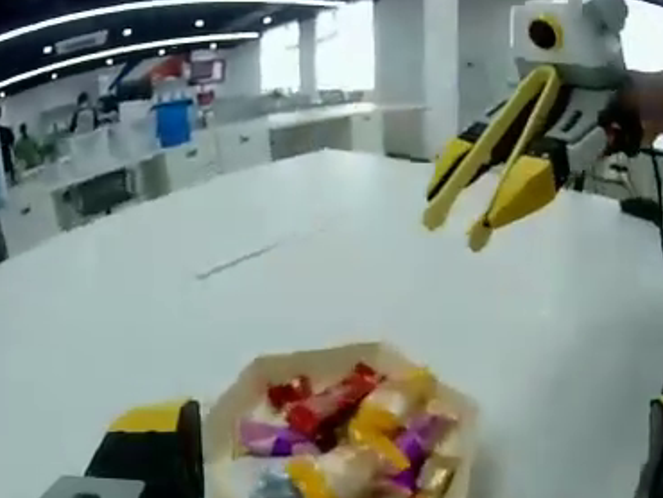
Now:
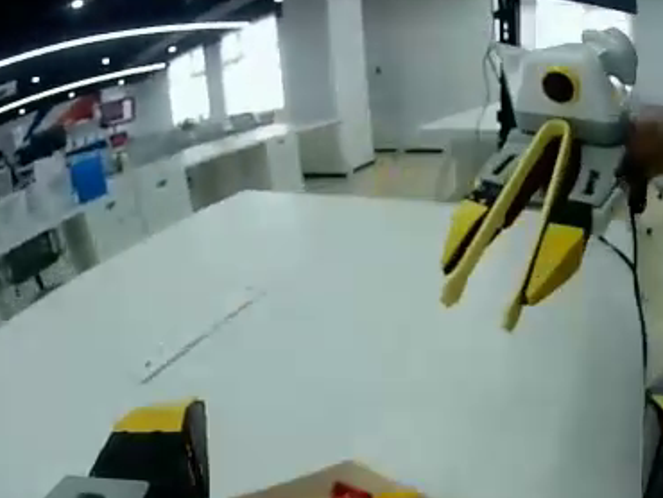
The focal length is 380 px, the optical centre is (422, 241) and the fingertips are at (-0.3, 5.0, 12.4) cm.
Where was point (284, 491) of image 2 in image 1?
[308, 360]
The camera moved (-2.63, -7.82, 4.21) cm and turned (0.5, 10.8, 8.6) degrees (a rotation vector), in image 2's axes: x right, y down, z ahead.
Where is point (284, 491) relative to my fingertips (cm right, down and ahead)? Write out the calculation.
In image 1: (308, 360)
Lens distortion: too large to triangulate
Depth ≈ 24.1 cm
Right of the camera ≈ -11.1 cm
Down from the camera ≈ 20.1 cm
Offset = (right, down, depth) − fingertips = (-11.1, 20.1, 24.1) − (-0.3, 5.0, 12.4) = (-10.8, 15.1, 11.7) cm
Between the fingers? no
